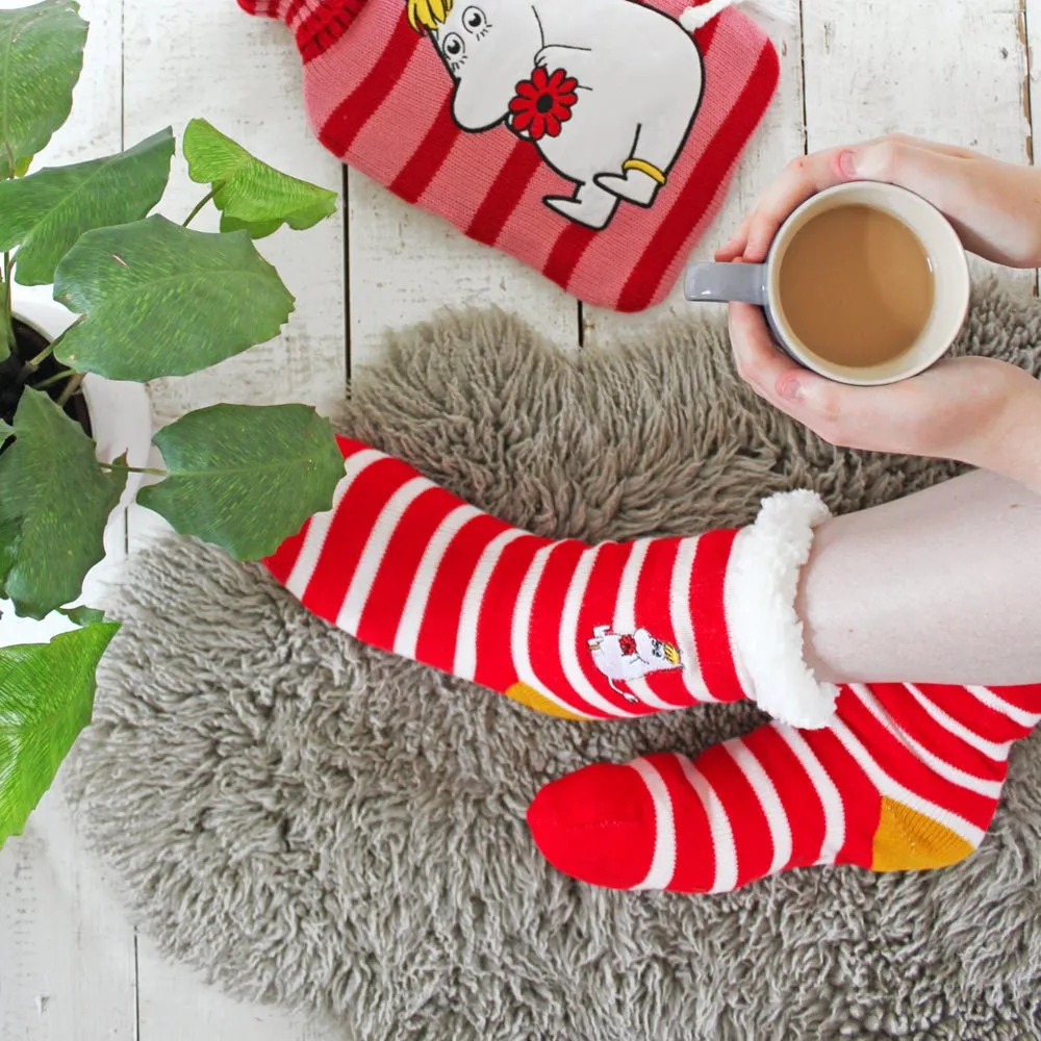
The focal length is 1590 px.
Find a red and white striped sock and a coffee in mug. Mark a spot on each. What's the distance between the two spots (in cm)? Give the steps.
Red and white striped sock: pixel (562, 601), depth ≈ 84.3 cm
Coffee in mug: pixel (855, 283), depth ≈ 68.8 cm
Offset in the image plane ≈ 19.0 cm
Depth offset = 84.3 - 68.8 = 15.5 cm
Total distance = √(offset in the image plane² + depth offset²) = √(19.0² + 15.5²) = 24.5 cm
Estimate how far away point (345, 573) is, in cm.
86.7
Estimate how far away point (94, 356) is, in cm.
61.0
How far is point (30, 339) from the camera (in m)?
0.734
